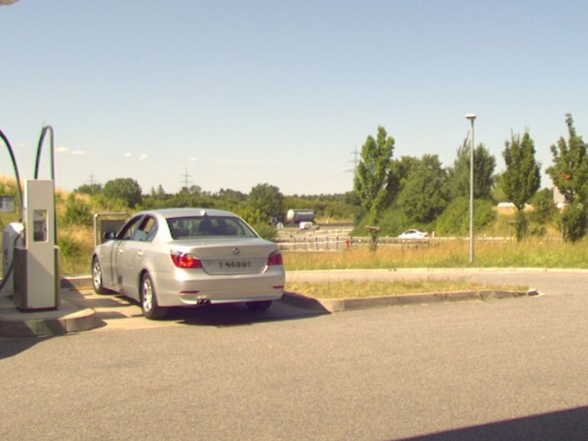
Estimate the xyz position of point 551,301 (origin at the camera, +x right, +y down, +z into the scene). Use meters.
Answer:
(4.07, 1.25, 12.02)

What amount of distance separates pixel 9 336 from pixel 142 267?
2124 mm

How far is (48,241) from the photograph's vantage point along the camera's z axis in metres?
9.90

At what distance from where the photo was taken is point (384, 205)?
32.6m

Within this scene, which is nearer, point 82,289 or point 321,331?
point 321,331

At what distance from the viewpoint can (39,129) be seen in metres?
11.4

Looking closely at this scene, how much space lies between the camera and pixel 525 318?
10161 mm

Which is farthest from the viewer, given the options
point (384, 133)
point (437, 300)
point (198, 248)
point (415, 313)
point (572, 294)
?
point (384, 133)

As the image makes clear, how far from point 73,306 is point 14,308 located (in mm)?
734

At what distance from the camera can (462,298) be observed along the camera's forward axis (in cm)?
1236

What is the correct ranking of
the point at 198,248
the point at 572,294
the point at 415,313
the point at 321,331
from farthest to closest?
the point at 572,294
the point at 415,313
the point at 198,248
the point at 321,331

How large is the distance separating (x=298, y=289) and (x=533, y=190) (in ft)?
84.7

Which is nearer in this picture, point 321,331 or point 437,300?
point 321,331

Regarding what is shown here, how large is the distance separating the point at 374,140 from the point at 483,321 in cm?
2249

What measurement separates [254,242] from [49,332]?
2.73m

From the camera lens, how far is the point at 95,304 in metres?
11.5

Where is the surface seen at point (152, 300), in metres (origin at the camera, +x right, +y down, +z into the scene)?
(-1.91, 1.04, 10.49)

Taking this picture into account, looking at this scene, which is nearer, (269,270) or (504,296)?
(269,270)

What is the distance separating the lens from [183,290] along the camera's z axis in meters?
9.77

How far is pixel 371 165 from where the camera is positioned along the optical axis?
32397mm

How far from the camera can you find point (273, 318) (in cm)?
1023

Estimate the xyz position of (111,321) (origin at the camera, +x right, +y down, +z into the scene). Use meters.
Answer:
(-2.37, 1.27, 10.12)

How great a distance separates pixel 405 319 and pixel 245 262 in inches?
87.3
